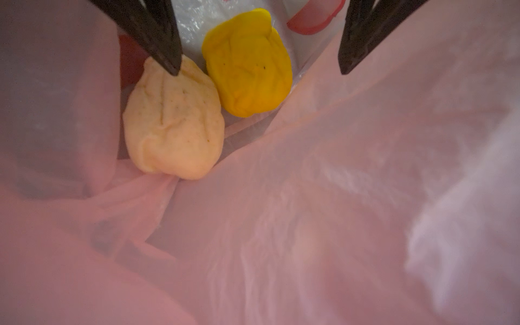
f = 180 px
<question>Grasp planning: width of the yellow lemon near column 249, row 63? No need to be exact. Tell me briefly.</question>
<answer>0.06 metres, roughly.</answer>
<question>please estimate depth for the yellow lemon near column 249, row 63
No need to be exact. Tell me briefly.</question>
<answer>Looks like 0.14 metres.</answer>
